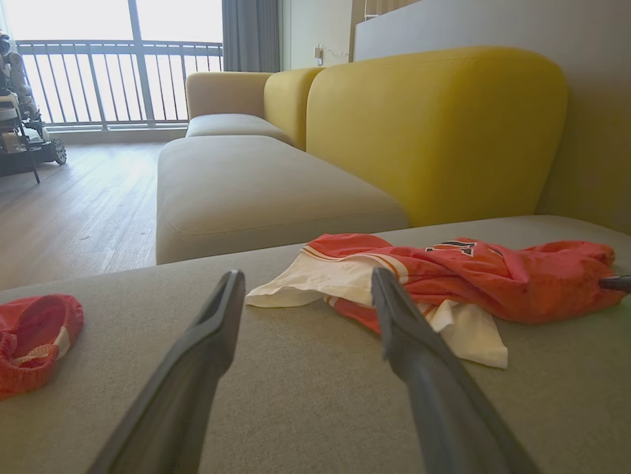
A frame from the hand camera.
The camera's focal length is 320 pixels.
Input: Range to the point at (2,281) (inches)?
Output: 38 inches
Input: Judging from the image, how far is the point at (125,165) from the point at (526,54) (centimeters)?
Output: 241 centimeters
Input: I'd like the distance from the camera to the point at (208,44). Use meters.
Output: 2.99 meters
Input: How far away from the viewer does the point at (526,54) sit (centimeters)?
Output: 66 centimeters
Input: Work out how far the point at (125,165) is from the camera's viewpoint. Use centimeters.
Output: 224 centimeters
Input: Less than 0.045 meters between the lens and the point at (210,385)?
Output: No
